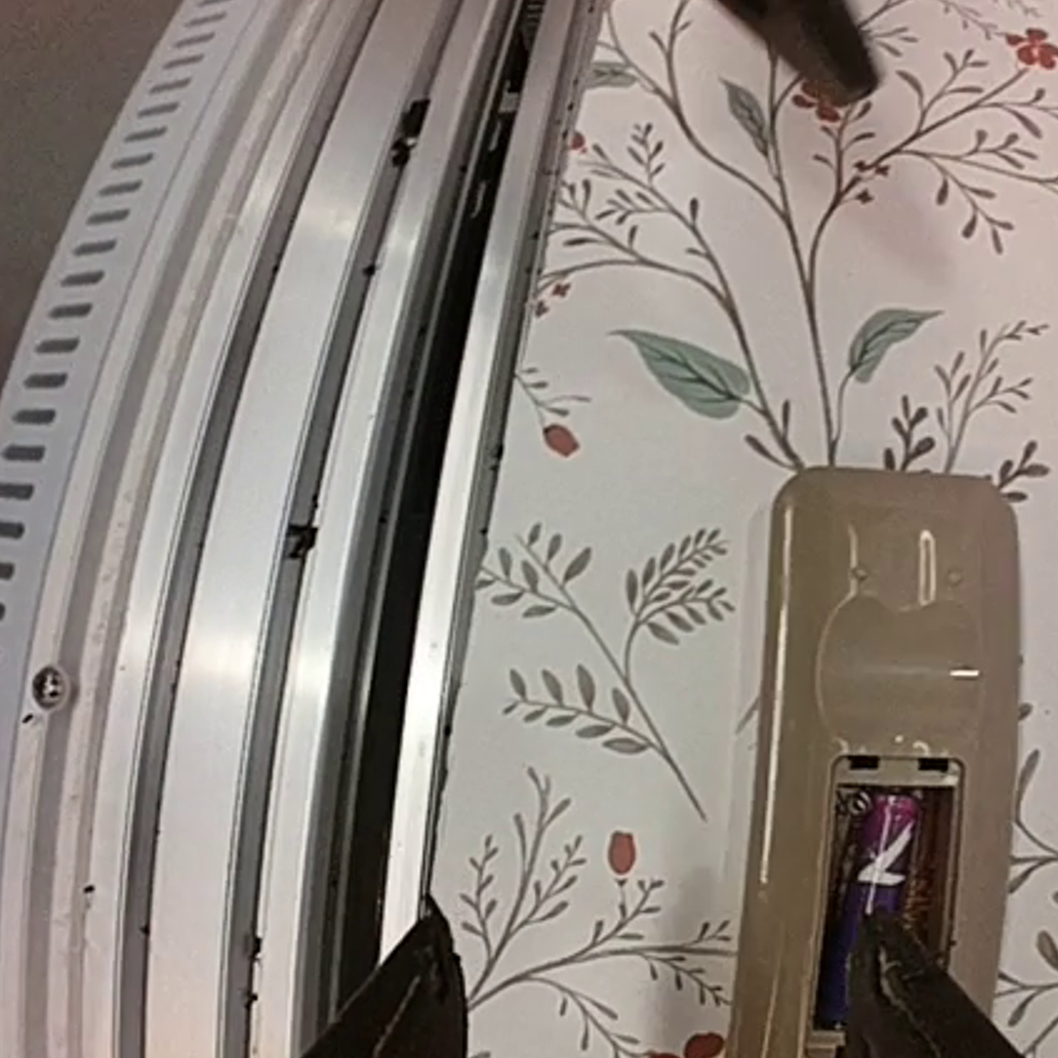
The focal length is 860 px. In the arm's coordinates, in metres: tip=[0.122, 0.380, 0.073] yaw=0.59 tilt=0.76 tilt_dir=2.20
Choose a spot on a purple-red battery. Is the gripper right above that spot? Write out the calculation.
Purple-red battery: pixel (874, 851)
Spot straight below the gripper: (668, 888)
Offset right in the image ≈ 0.036 m
Offset up in the image ≈ 0.007 m
Image right, in the arm's axes = (cos(yaw), sin(yaw)) = (cos(0.59), sin(0.59)) = (0.831, 0.556)
Image up, in the arm's axes = (-sin(yaw), cos(yaw)) = (-0.556, 0.831)
Move = offset right × image right + offset up × image up = 0.036 × (0.831, 0.556) + 0.007 × (-0.556, 0.831) = (0.026, 0.026) m
Target = tip + move = (0.122, 0.380) + (0.026, 0.026) = (0.148, 0.406) m
Distance to move = √(0.026² + 0.026²) = 0.037 m
Lined up (within 0.02 m)? 0.037 ≥ 0.02, so no
